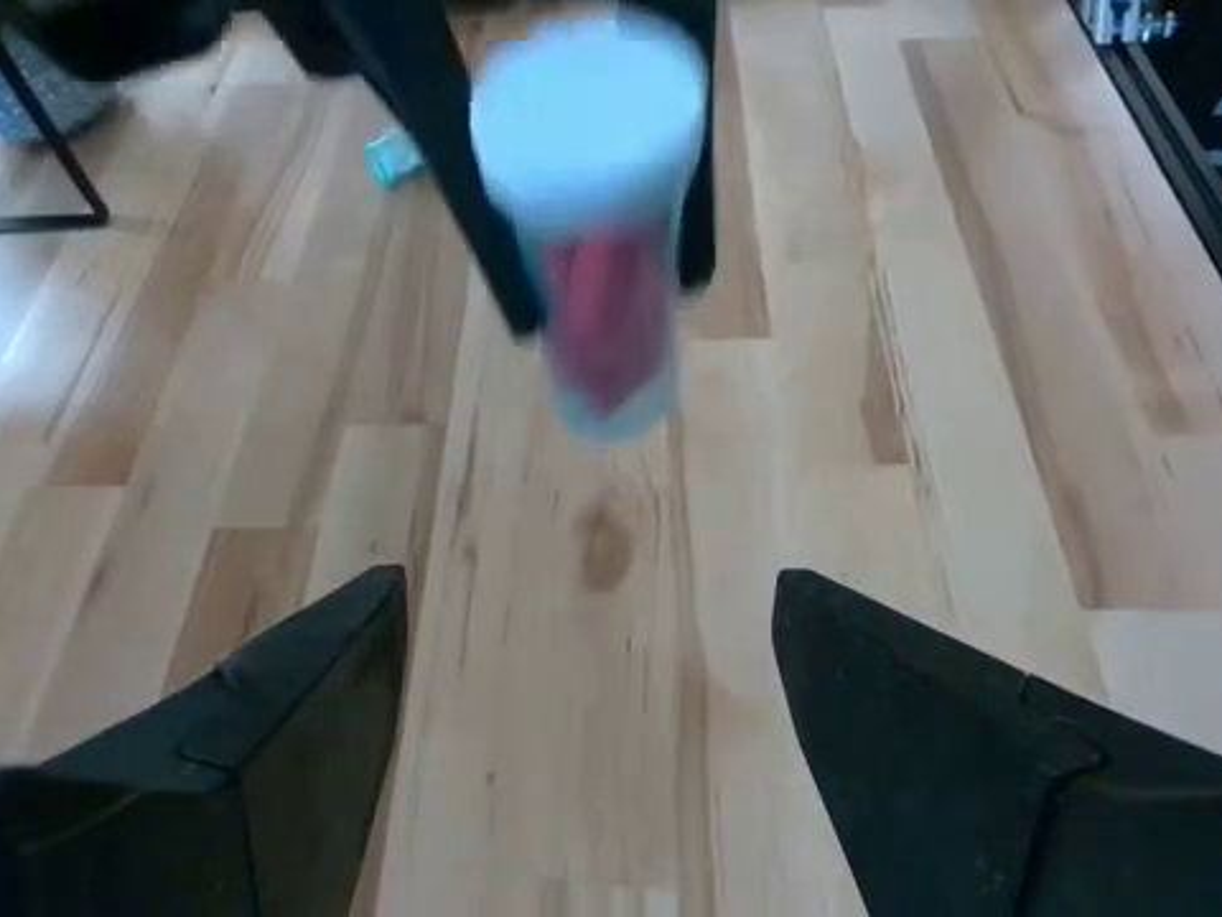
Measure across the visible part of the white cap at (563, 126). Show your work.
Actual size ≈ 2.6 cm
Edges: (473, 147), (706, 93)
Size in the image = √((706 − 473)² + (147 − 93)²) = 239 px
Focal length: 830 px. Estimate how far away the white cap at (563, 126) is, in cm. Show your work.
Distance = focal length × actual size ÷ size in the image = 830 × 2.6 ÷ 239 = 9.0 cm
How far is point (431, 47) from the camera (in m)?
0.122
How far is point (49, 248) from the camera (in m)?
0.434
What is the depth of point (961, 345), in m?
0.331
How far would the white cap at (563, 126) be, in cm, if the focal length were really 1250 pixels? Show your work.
Distance = focal length × actual size ÷ size in the image = 1250 × 2.6 ÷ 239 = 13.6 cm
